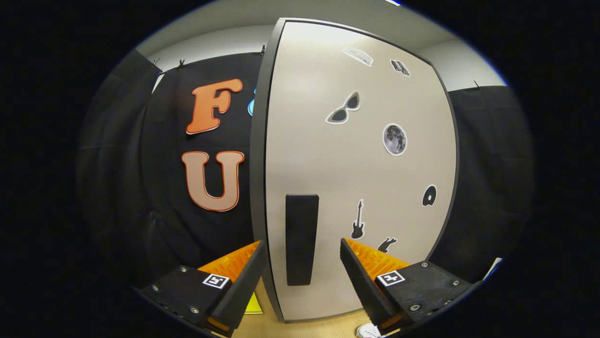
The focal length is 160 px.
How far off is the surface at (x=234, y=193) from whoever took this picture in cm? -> roughly 65.7 centimetres
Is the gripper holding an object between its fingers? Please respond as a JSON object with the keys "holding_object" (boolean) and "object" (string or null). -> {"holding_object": false, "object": null}
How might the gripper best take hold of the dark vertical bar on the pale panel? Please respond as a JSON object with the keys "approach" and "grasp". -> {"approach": "Move forward with the open fingers positioned on either side of the bar.", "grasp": "Close the fingers gently on its left and right edges, avoiding scraping the panel."}
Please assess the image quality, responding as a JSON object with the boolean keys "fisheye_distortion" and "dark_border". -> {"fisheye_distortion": true, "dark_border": true}
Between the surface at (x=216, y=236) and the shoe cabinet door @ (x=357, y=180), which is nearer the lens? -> the shoe cabinet door @ (x=357, y=180)
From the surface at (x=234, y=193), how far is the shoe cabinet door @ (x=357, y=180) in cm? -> roughly 60.4 centimetres
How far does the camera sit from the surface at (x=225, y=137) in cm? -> roughly 66.4 centimetres
